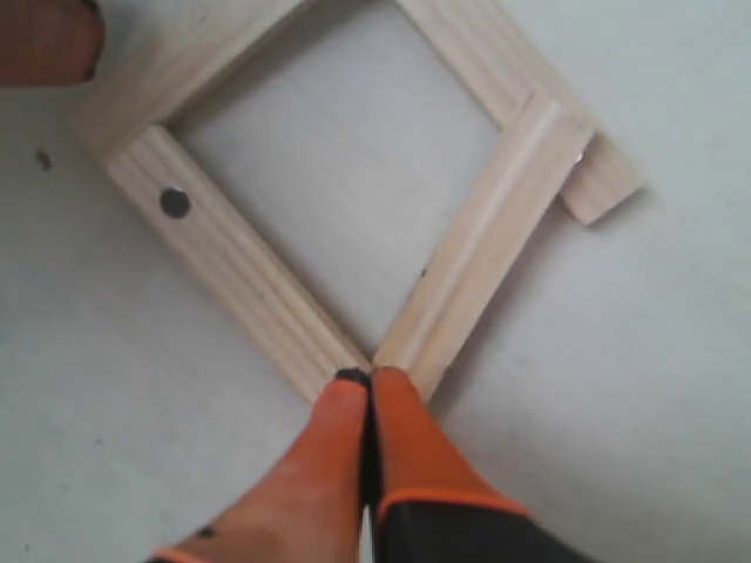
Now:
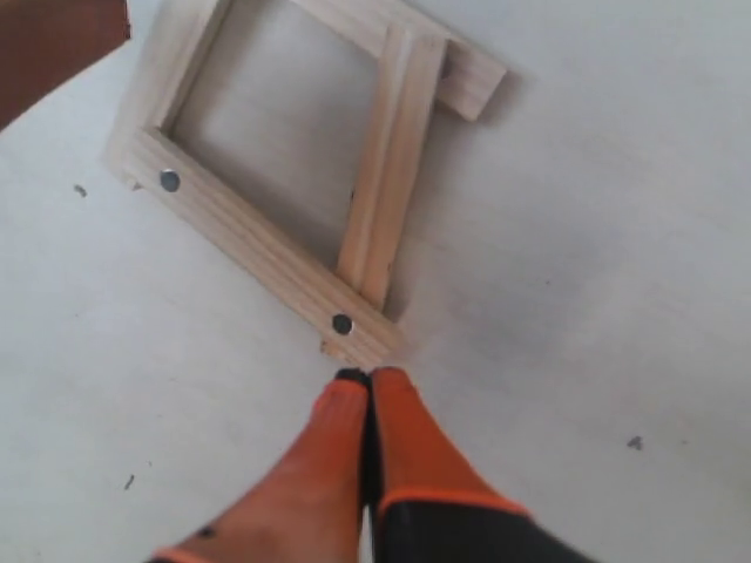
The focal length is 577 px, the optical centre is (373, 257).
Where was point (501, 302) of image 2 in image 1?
[552, 433]
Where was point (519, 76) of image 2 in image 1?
[648, 192]
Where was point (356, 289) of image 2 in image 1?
hidden
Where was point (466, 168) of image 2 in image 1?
[558, 273]
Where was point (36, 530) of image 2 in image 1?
out of view
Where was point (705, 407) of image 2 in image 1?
out of view
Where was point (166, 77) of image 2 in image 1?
[213, 60]
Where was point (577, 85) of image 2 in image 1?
[704, 218]
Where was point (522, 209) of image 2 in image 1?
[607, 335]
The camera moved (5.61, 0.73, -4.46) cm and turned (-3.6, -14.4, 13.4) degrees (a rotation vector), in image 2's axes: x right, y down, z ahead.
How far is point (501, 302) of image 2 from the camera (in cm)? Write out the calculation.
Match in image 1: (552, 433)
Lens distortion: small
Corrected for the turn = (552, 433) rotated by (3.6, 14.4, -13.4) degrees = (761, 345)
Disparity in x = 761 − 501 = 260 px
Pixels from centre = 761 − 373 = 388 px
Depth = (focal length × move right − pixels from centre × move ahead) / disparity = (577 × 5.61 − 388 × (-4.46)) / 260 = (3236.97 − (-1730.48)) / 260 = 4967.45 / 260 = 19.1 cm
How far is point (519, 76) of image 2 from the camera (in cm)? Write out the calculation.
Match in image 1: (648, 192)
Lens distortion: small
Corrected for the turn = (648, 192) rotated by (3.6, 14.4, -13.4) degrees = (826, 48)
Disparity in x = 826 − 519 = 307 px
Pixels from centre = 826 − 373 = 453 px
Depth = (focal length × move right − pixels from centre × move ahead) / disparity = (577 × 5.61 − 453 × (-4.46)) / 307 = (3236.97 − (-2020.38)) / 307 = 5257.35 / 307 = 17.1 cm
